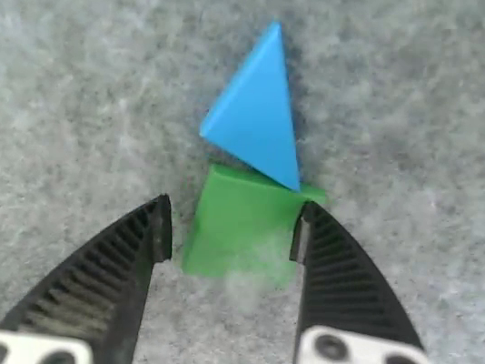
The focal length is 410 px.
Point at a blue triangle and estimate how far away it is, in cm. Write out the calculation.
Position in the image: (258, 108)
Edges: (206, 115), (290, 105)
Span in pixels = √((290 - 206)² + (115 - 105)²) = 85 px
Actual span ≈ 2.2 cm
Depth = focal length · actual span / span in pixels = 410 · 2.2 / 85 = 10.6 cm
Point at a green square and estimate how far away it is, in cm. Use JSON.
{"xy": [245, 224], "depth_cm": 12.6}
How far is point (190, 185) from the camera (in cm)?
12.6
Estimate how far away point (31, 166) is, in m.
0.12
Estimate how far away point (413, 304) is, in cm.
14.4
